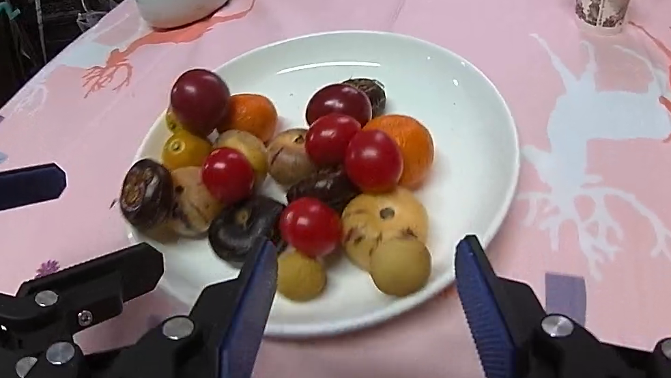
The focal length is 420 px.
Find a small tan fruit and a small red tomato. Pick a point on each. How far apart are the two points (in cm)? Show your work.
Small tan fruit: at (372, 217), depth ≈ 20.4 cm
Small red tomato: at (372, 160), depth ≈ 20.7 cm
Offset in the image plane ≈ 2.8 cm
Depth offset = 20.7 - 20.4 = 0.3 cm
Straight-line distance = √(offset in the image plane² + depth offset²) = √(2.8² + 0.3²) = 2.8 cm
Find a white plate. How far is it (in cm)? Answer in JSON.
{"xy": [467, 195], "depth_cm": 24.3}
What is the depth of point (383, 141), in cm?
20.9
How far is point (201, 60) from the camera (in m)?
0.407
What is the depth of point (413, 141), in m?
0.236
